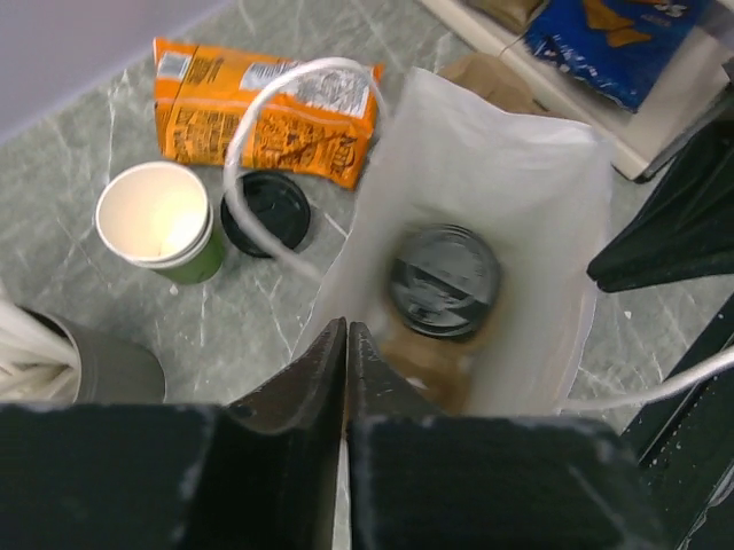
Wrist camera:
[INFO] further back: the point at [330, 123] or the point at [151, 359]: point at [330, 123]
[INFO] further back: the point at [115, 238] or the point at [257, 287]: point at [257, 287]
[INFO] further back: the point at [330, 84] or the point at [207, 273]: point at [330, 84]
